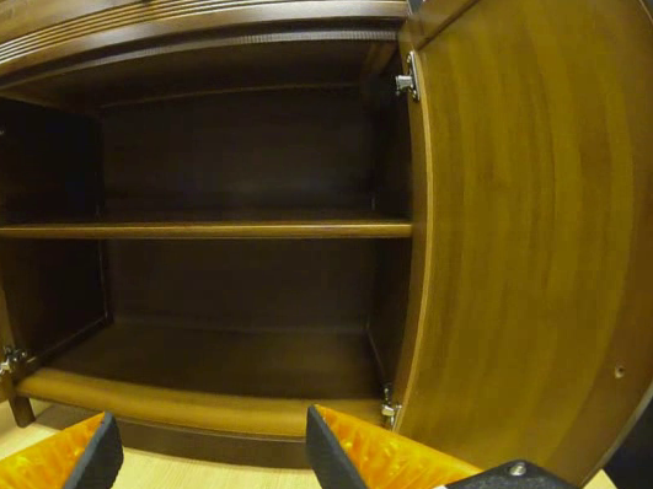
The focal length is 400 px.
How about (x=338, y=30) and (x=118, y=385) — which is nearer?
(x=338, y=30)

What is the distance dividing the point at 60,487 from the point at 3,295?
0.497 metres

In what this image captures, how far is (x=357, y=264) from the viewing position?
758 millimetres

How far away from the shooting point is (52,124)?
494 mm

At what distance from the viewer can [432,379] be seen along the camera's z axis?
1.129 ft

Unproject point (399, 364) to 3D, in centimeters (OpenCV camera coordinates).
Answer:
(9.0, 15.2, 43.0)

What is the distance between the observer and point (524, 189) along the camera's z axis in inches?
8.24

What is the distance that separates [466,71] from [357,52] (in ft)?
0.613

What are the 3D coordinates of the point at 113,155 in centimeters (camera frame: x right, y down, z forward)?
(-39.9, -19.7, 65.3)

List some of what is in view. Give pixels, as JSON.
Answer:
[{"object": "brown wooden shoe cabinet", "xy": [203, 246]}]

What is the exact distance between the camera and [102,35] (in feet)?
1.026

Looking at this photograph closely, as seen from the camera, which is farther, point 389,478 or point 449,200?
point 449,200

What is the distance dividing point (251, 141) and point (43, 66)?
39.7cm

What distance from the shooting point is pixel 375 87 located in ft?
1.741

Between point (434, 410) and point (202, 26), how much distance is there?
471 millimetres

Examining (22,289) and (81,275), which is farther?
(81,275)

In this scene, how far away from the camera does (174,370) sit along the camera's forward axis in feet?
1.879

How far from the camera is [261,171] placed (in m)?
0.684
